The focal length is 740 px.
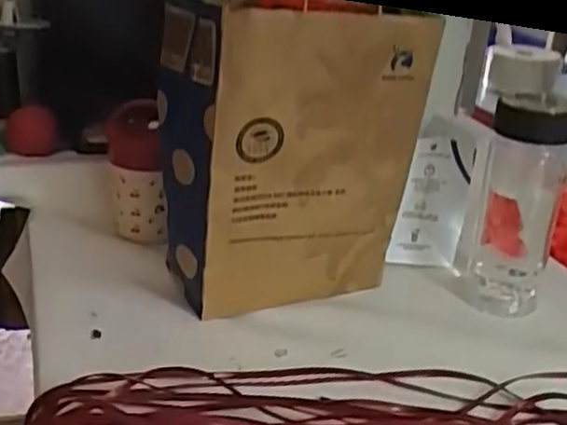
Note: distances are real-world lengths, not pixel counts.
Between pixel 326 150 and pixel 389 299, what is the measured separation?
19.3cm

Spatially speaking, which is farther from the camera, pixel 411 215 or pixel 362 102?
pixel 411 215

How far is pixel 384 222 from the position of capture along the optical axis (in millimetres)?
772

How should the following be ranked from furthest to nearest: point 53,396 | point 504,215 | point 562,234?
1. point 562,234
2. point 504,215
3. point 53,396

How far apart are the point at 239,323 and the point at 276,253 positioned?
79mm

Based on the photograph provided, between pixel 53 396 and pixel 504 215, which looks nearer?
pixel 53 396

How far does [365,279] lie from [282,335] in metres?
0.133

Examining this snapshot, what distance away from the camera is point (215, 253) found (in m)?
0.725

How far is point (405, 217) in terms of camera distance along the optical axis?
2.861 ft

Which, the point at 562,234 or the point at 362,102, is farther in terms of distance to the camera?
the point at 562,234

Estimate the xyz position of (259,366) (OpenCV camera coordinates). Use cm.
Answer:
(-2.2, 14.0, 66.7)

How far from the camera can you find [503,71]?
1601mm

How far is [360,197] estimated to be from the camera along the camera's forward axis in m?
0.755

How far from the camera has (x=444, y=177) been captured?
2.803 ft

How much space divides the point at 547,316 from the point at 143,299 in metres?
0.428

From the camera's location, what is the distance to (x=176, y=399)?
2.014 ft

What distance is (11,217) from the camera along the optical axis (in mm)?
1017

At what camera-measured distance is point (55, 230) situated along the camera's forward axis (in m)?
0.888

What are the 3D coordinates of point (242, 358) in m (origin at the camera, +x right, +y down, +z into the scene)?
(-0.037, 0.133, 0.673)

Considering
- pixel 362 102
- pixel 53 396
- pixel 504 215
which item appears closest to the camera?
pixel 53 396

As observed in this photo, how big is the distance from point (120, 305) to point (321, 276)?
0.677 ft

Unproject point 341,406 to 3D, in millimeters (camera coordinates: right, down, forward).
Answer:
(49, 163, 616)

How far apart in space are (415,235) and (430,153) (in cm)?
9.9
